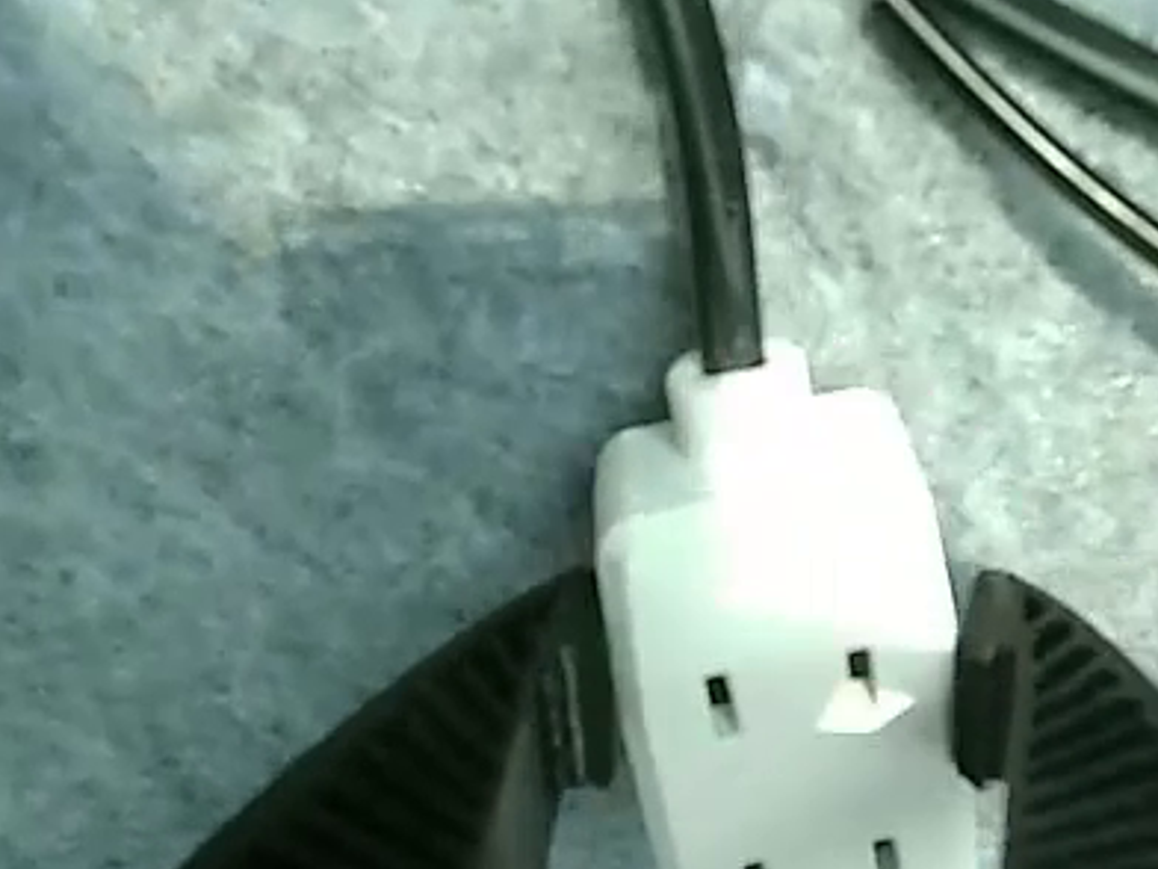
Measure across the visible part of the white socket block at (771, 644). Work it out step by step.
True span ≈ 2.8 cm
Endpoints: (615, 671), (956, 614)
Span in the image = √((956 - 615)² + (671 - 614)²) = 346 px
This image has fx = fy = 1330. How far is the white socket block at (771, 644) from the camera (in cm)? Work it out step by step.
Distance from the camera = focal length × true span / span in the image = 1330 × 2.8 / 346 = 10.8 cm
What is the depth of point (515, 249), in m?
0.114
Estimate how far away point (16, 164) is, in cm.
11.3
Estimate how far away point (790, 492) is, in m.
0.107
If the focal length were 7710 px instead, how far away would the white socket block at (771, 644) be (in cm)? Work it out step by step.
Distance from the camera = focal length × true span / span in the image = 7710 × 2.8 / 346 = 62.4 cm
